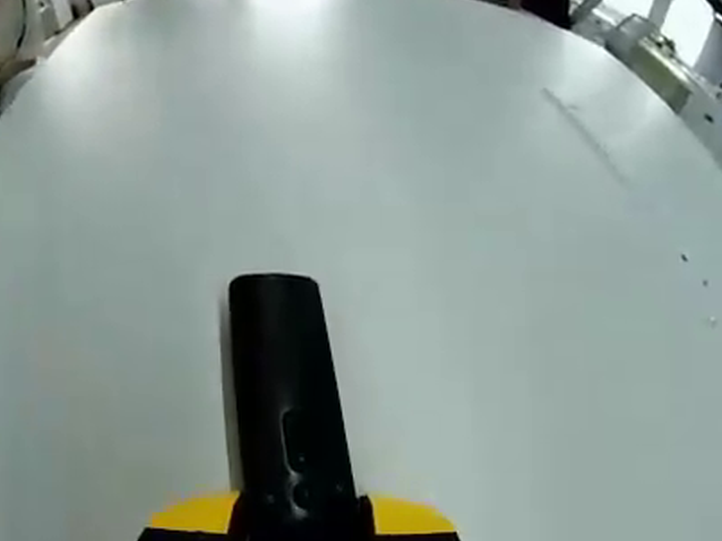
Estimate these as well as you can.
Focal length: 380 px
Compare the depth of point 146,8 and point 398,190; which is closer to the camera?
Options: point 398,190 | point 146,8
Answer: point 398,190
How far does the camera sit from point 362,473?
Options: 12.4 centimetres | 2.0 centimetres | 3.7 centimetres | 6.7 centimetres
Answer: 12.4 centimetres
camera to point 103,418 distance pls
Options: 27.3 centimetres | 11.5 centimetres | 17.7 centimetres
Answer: 11.5 centimetres
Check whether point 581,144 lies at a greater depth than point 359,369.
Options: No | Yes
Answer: Yes
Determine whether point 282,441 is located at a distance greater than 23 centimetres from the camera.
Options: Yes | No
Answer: No
